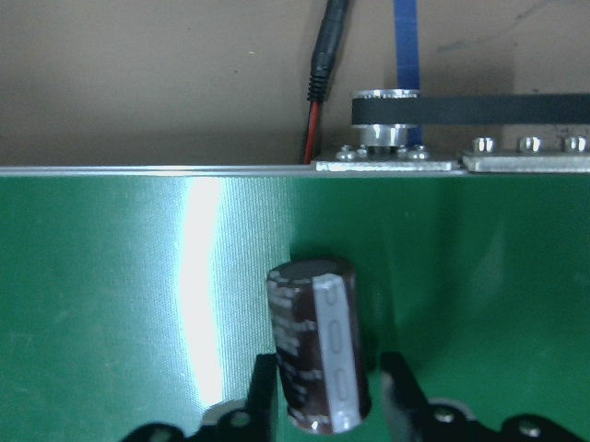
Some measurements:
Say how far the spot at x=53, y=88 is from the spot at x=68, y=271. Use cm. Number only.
11.4
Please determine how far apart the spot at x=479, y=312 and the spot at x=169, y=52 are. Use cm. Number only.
18.7
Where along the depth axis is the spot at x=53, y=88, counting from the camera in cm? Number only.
23.0
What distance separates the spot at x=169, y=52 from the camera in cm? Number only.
21.6
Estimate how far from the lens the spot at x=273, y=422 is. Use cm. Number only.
13.4
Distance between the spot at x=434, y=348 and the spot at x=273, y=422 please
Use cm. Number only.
6.5
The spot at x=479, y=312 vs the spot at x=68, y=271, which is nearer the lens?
spot at x=479, y=312
